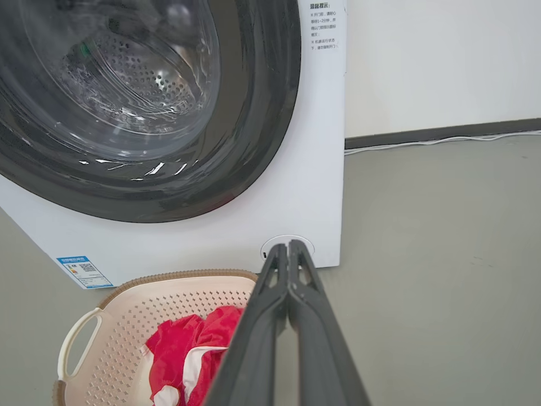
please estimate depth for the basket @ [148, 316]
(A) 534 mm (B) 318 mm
(A)
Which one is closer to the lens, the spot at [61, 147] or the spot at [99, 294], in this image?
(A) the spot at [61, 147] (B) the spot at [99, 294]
(A)
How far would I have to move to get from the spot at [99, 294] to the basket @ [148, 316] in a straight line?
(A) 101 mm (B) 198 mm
(B)
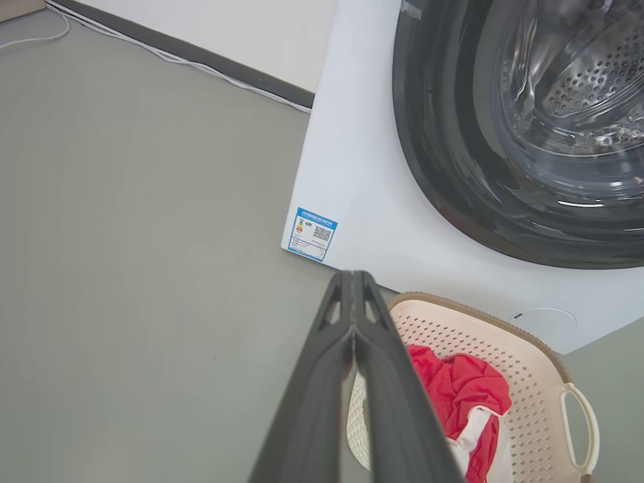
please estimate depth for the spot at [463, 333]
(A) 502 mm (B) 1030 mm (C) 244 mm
(A)
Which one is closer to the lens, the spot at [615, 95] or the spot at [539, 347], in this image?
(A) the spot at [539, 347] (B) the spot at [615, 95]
(B)
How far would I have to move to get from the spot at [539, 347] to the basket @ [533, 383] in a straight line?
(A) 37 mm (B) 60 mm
(B)
